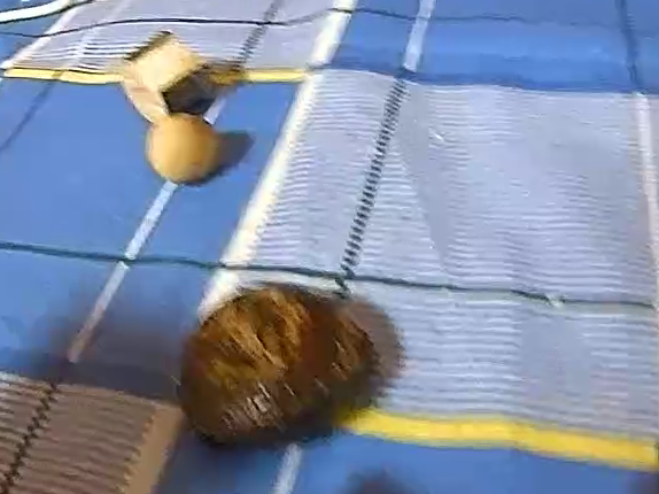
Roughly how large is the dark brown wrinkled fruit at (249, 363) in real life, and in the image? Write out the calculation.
Physical size ~ 4.8 cm
Opposite edges: (182, 367), (375, 357)
Size in pixels = sqrt((375 - 182)**2 + (367 - 357)**2) = 193 px
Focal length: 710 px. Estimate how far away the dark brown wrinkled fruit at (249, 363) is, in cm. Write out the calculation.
Depth = focal length * physical size / size in pixels = 710 * 4.8 / 193 = 17.7 cm
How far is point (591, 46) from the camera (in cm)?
27.2
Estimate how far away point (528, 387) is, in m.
0.178
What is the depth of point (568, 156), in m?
0.232
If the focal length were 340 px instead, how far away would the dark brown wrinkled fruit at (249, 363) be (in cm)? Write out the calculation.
Depth = focal length * physical size / size in pixels = 340 * 4.8 / 193 = 8.5 cm
